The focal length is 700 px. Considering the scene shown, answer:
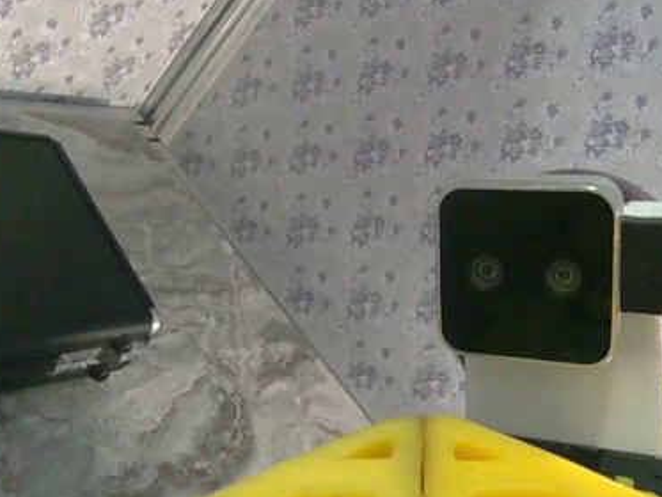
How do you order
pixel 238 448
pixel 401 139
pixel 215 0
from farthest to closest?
pixel 215 0 > pixel 401 139 > pixel 238 448

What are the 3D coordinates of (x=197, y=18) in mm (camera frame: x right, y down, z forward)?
(-159, -276, 837)

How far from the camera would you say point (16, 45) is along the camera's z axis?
0.699 meters

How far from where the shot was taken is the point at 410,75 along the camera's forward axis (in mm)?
753

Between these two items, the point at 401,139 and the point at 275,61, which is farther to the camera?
the point at 275,61

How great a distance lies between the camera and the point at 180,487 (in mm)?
526

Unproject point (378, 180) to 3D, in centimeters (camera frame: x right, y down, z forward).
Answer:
(5.5, -7.8, 78.8)

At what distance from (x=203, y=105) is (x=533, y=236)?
79.1cm

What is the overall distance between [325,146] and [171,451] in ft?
1.316

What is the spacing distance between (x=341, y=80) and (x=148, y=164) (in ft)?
0.773

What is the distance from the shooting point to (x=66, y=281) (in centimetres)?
50.3

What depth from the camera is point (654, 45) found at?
1.856 feet

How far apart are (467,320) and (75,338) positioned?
0.371 metres

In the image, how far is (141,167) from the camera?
78.2 centimetres

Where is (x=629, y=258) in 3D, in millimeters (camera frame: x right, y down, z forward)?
(66, 2, 150)

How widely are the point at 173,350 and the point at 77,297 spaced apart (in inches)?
5.37

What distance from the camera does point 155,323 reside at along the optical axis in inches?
20.95

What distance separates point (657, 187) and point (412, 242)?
0.911 feet

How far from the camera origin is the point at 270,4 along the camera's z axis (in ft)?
2.725

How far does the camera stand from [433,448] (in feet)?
0.262

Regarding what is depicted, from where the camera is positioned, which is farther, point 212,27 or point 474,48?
point 212,27

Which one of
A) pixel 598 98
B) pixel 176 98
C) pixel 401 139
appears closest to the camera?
pixel 598 98

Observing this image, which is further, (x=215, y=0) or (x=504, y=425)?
(x=215, y=0)
